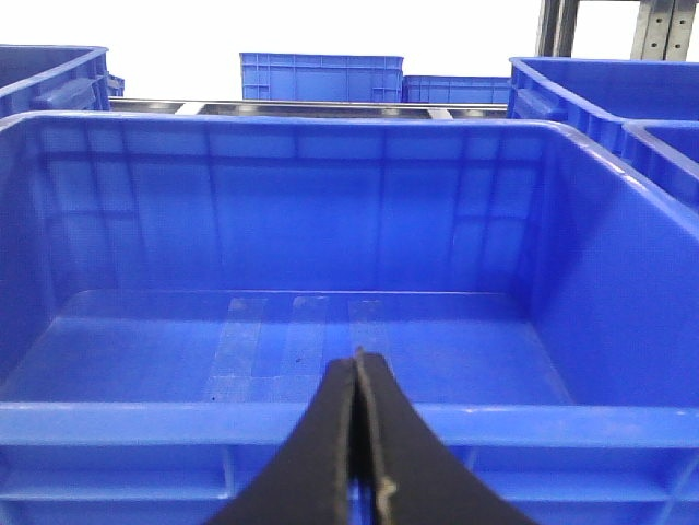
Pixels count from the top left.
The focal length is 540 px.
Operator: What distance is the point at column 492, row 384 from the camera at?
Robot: Roughly 397 millimeters
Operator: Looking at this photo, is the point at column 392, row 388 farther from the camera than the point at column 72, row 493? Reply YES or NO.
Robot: NO
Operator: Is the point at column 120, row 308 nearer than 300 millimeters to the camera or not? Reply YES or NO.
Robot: NO
